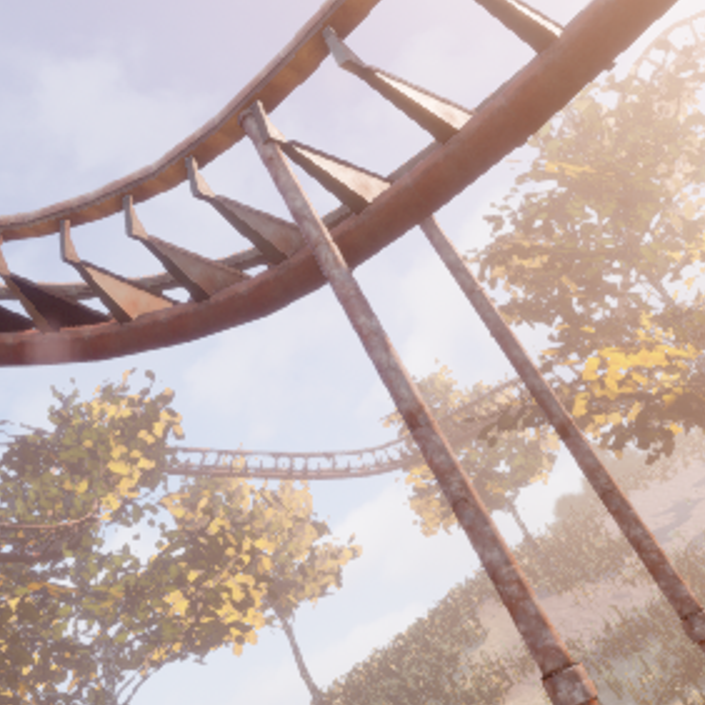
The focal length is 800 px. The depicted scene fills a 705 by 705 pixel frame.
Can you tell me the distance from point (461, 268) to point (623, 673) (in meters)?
29.2

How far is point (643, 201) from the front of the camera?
24498mm

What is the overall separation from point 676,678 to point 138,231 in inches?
1108

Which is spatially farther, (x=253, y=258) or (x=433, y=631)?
(x=433, y=631)

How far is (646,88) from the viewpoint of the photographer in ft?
79.6

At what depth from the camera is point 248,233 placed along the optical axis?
6.36 metres

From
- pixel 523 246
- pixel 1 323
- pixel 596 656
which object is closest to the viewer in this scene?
pixel 1 323

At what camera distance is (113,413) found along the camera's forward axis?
40.8 m

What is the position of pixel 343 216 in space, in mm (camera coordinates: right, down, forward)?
(-112, -1360, 7713)

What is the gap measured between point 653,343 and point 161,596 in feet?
84.1

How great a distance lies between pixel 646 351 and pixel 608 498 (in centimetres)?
1679

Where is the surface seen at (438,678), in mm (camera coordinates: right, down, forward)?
(3575, 15038, 43882)

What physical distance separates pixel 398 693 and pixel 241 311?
40585 mm

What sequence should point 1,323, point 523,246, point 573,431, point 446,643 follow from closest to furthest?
point 573,431 → point 1,323 → point 523,246 → point 446,643

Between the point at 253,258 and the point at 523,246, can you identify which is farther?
the point at 523,246

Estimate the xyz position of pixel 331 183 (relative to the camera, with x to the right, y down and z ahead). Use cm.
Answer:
(-18, -130, 598)

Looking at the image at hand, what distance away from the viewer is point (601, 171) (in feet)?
74.1

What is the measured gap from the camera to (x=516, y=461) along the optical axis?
1827 inches

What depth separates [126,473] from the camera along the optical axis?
1437 inches

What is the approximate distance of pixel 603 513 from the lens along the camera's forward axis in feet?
188

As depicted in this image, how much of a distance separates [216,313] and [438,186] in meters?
2.28

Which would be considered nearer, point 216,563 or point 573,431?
point 573,431

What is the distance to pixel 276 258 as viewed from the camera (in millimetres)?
6583
